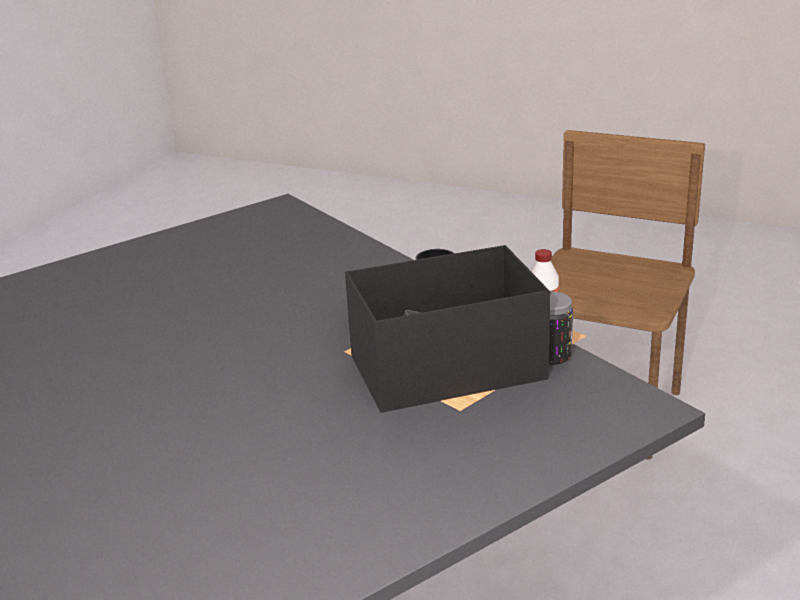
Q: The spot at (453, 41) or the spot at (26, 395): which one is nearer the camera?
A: The spot at (26, 395)
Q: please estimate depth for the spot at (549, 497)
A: 1.52m
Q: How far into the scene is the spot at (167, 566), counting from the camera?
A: 1.42m
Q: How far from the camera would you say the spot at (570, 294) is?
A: 3.08m
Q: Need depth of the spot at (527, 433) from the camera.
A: 1.66m
